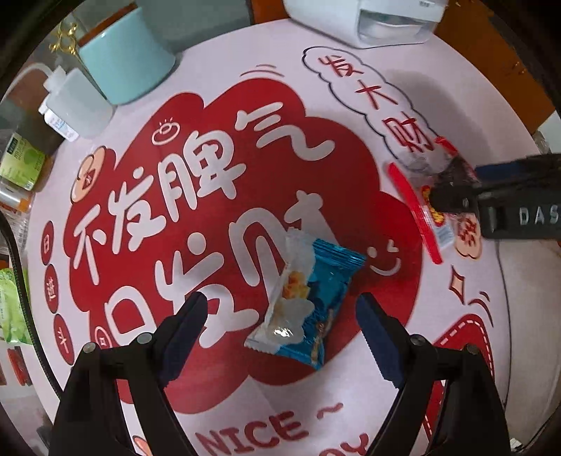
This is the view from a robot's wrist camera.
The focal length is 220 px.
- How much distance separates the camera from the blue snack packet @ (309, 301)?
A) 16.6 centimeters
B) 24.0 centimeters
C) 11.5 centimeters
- C
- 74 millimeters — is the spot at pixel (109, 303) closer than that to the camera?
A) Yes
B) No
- B
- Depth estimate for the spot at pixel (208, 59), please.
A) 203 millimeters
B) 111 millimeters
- A
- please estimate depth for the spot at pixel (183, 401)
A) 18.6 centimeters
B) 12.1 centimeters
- B
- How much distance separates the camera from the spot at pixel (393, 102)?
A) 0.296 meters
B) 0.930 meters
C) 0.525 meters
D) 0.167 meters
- D
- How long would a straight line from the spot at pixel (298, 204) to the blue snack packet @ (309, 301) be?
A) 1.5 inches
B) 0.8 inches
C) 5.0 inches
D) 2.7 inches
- D
